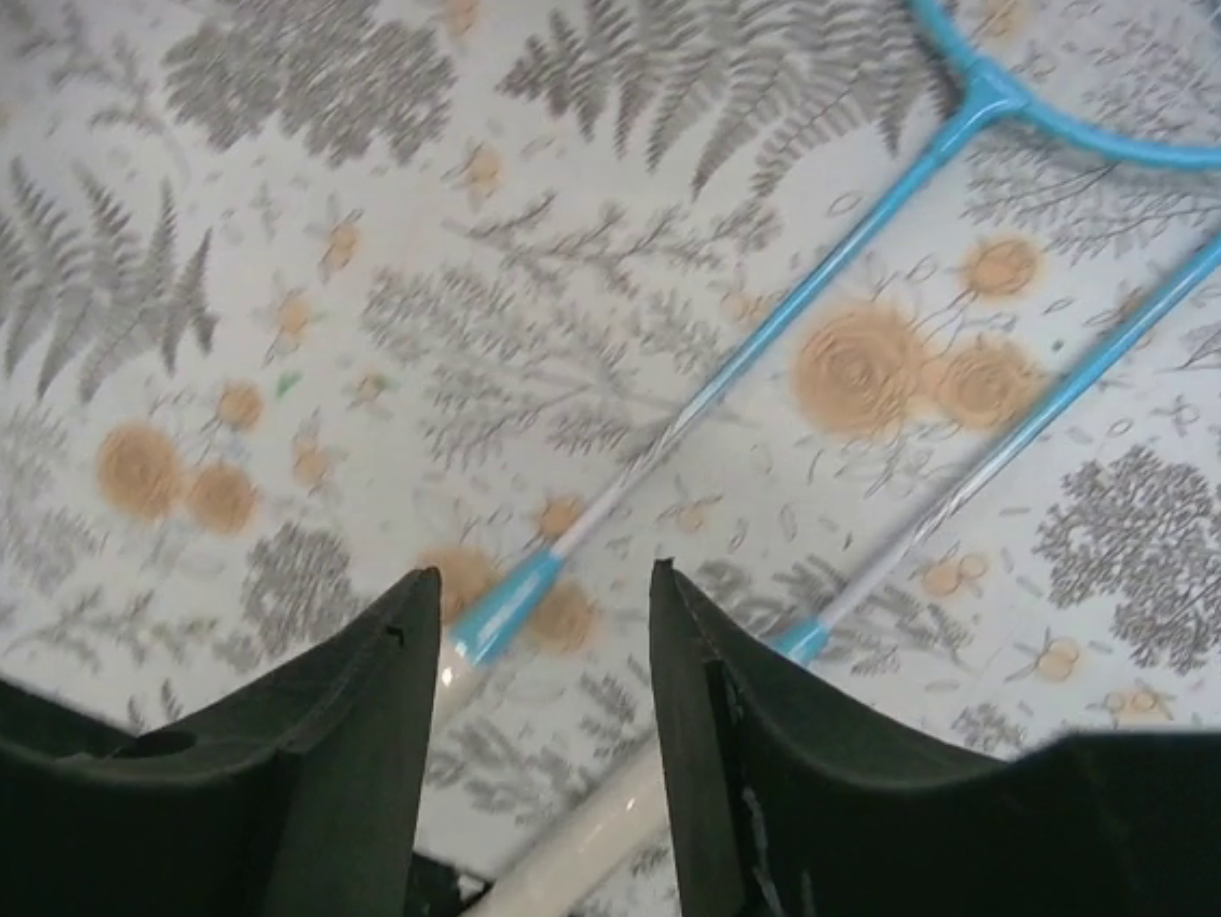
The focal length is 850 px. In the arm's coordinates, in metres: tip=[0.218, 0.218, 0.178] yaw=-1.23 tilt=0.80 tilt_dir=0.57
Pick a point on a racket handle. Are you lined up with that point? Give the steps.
Racket handle: pixel (624, 814)
Where the gripper would land if lowered straight down: (651, 490)
Error right in the picture ≈ -0.006 m
Error up in the picture ≈ -0.115 m
Picture right, in the arm's axes = (cos(yaw), sin(yaw)) = (cos(-1.23), sin(-1.23)) = (0.334, -0.942)
Picture up, in the arm's axes = (-sin(yaw), cos(yaw)) = (0.942, 0.334)
Move = error right × picture right + error up × picture up = -0.006 × (0.334, -0.942) + (-0.115) × (0.942, 0.334) = (-0.110, -0.033) m
New position = tip + move = (0.218, 0.218) + (-0.110, -0.033) = (0.108, 0.185) m
Distance to move = √((-0.110)² + (-0.033)²) = 0.115 m
Lined up (within 0.02 m)? 0.115 ≥ 0.02, so no
